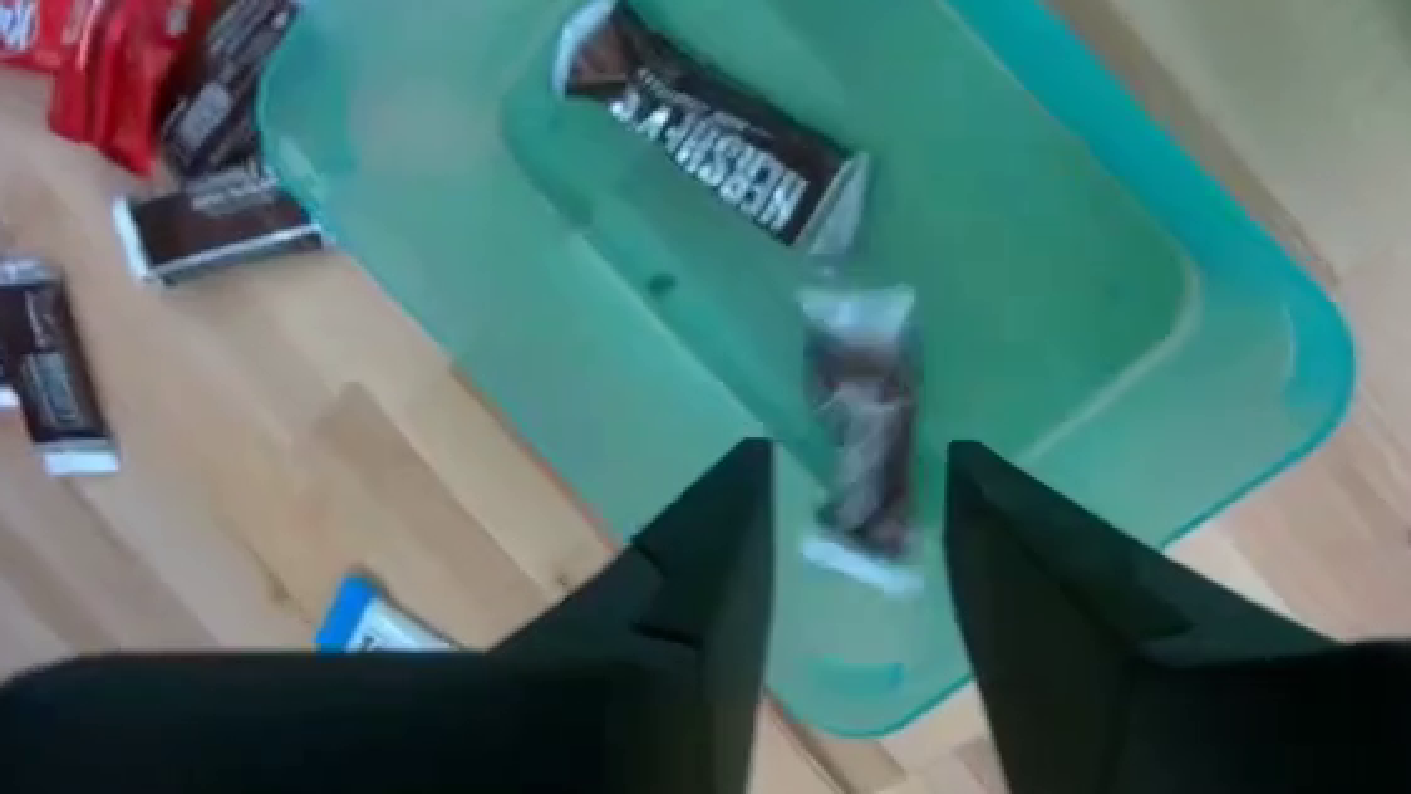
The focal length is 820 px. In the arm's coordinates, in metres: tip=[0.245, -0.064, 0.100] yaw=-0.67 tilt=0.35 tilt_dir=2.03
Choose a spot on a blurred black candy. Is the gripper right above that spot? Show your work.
Blurred black candy: pixel (862, 425)
Spot straight below the gripper: (970, 341)
Offset right in the image ~ -0.024 m
Offset up in the image ~ -0.021 m
Image right, in the arm's axes = (cos(yaw), sin(yaw)) = (cos(-0.67), sin(-0.67)) = (0.784, -0.621)
Image up, in the arm's axes = (-sin(yaw), cos(yaw)) = (0.621, 0.784)
Move = offset right * image right + offset up * image up = -0.024 * (0.784, -0.621) + (-0.021) * (0.621, 0.784) = (-0.032, -0.002) m
New position = tip + move = (0.245, -0.064) + (-0.032, -0.002) = (0.213, -0.066) m
Distance to move = sqrt((-0.032)**2 + (-0.002)**2) = 0.032 m
Lined up (within 0.02 m)? 0.032 >= 0.02, so no
